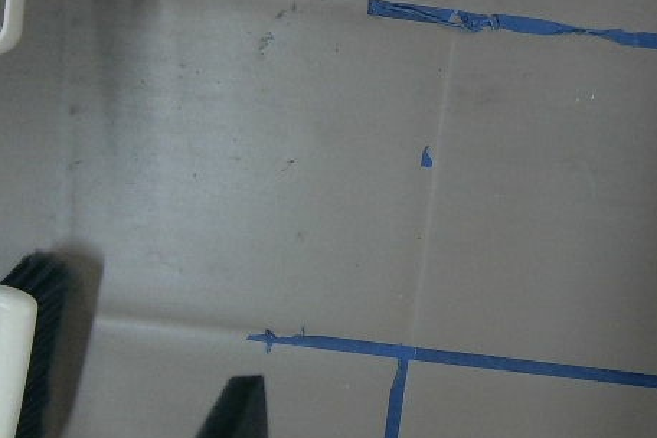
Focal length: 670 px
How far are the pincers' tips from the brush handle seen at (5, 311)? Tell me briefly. roughly 15.0 inches
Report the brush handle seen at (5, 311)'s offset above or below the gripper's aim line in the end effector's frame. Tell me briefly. Move 3.0 inches down.
